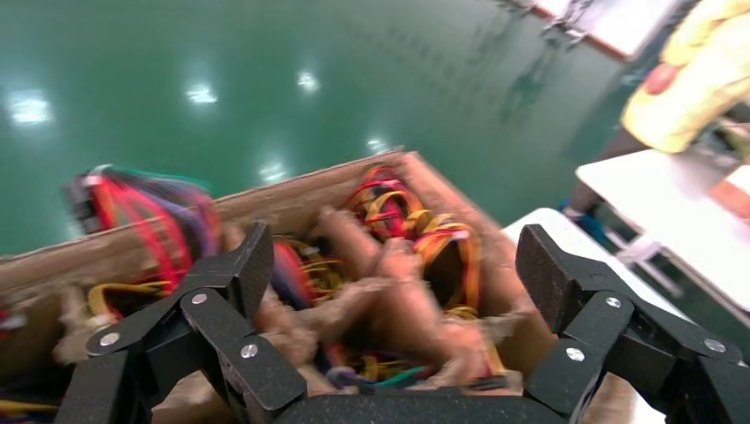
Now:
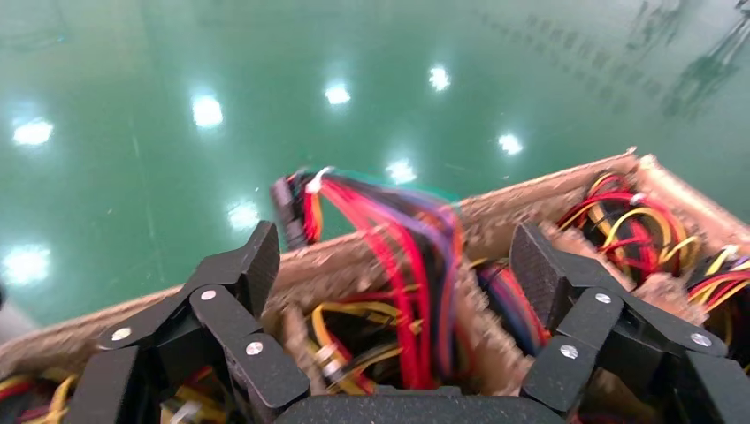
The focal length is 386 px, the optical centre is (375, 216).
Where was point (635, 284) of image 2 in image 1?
[381, 247]
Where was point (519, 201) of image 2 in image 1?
[297, 190]
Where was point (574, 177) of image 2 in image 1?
[347, 169]
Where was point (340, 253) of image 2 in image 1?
[121, 240]
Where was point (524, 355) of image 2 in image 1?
[287, 306]
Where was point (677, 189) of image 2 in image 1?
[430, 176]
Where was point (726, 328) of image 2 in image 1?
[451, 273]
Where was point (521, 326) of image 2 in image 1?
[286, 284]
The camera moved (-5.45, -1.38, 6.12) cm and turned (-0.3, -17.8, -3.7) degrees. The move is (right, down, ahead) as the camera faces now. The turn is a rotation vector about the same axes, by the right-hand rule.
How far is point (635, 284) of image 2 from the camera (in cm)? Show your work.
Same point in image 1: (381, 247)
Lens distortion: small
Without the rotation = (381, 247) rotated by (0.3, 17.8, 3.7) degrees = (503, 251)
Parallax in x = 503 − 635 = -132 px
Pixels from centre = 503 − 375 = 128 px
Depth = (focal length × move right − pixels from centre × move ahead) ÷ parallax = (386 × (-5.45) − 128 × 6.12) ÷ (-132) = (-2103.7 − 783.36) ÷ (-132) = -2887.06 ÷ (-132) = 21.9 cm
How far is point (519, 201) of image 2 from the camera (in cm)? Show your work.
Same point in image 1: (297, 190)
Lens distortion: small
Without the rotation = (297, 190) rotated by (0.3, 17.8, 3.7) degrees = (420, 187)
Parallax in x = 420 − 519 = -99 px
Pixels from centre = 420 − 375 = 45 px
Depth = (focal length × move right − pixels from centre × move ahead) ÷ parallax = (386 × (-5.45) − 45 × 6.12) ÷ (-99) = (-2103.7 − 275.4) ÷ (-99) = -2379.1 ÷ (-99) = 24.0 cm
